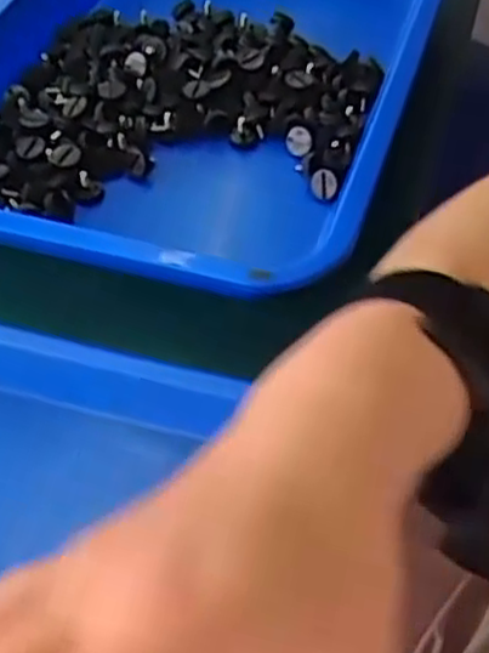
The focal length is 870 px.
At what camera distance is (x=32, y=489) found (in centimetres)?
40.6

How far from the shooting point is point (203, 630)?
0.617 feet

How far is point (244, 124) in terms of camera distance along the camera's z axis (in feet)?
1.66

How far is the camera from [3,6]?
59.3 centimetres

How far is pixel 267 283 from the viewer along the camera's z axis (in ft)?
1.27

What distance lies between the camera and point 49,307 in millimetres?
539

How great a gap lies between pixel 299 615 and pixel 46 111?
0.39 m

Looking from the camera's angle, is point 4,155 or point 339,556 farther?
point 4,155

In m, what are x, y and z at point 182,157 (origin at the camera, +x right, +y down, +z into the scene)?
(-0.036, -0.099, 0.506)

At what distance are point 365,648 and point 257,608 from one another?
0.098ft

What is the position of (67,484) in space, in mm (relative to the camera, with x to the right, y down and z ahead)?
(-81, 72, 403)

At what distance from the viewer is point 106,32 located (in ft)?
1.90

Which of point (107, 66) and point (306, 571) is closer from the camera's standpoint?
point (306, 571)

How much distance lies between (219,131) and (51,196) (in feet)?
0.34

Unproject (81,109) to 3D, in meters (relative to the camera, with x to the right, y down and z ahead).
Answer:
(-0.094, -0.126, 0.506)

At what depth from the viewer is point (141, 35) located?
1.858 ft

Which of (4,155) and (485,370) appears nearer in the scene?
(485,370)

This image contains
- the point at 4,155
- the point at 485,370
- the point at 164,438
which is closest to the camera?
the point at 485,370

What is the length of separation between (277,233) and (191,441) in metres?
0.15

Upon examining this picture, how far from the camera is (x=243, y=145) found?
50.9cm

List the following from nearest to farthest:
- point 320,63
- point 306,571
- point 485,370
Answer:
point 306,571
point 485,370
point 320,63

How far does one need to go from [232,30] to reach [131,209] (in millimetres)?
155

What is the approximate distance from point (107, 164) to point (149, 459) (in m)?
0.19
